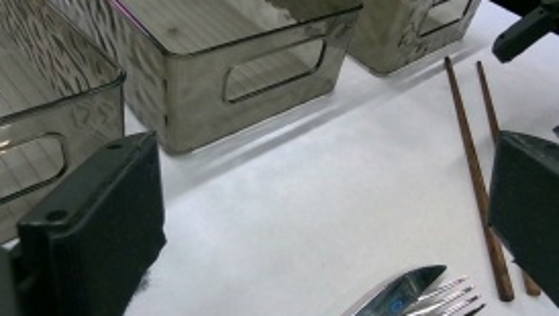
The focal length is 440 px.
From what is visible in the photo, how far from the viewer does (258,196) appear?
0.877ft

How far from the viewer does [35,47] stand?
28.9cm

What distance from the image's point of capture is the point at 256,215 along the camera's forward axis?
10.15 inches

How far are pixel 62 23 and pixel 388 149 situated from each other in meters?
0.221

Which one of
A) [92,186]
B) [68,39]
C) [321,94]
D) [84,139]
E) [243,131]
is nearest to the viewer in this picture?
[92,186]

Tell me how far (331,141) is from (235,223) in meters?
0.098

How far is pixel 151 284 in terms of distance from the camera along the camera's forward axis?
0.721 feet

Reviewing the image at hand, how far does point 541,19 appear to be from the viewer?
277 millimetres

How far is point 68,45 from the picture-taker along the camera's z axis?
24.3cm

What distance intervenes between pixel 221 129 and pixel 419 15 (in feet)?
0.626

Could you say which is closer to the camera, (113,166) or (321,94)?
(113,166)

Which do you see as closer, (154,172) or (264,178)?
(154,172)

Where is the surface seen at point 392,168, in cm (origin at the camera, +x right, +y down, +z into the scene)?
(7.8, 0.7, 30.4)

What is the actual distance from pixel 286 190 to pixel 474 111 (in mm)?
193

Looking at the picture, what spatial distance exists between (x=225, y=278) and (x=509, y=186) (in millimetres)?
164

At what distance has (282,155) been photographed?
295 mm

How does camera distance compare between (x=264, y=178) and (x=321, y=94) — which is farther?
(x=321, y=94)

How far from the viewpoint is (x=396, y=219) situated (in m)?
0.273

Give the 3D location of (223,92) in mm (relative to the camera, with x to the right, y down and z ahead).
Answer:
(-33, -39, 262)

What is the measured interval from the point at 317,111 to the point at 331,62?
0.125ft

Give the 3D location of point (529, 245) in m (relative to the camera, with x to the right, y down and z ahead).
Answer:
(0.050, 0.017, 0.088)

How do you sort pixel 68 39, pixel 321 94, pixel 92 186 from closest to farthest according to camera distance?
1. pixel 92 186
2. pixel 68 39
3. pixel 321 94

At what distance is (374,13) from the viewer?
35.1cm
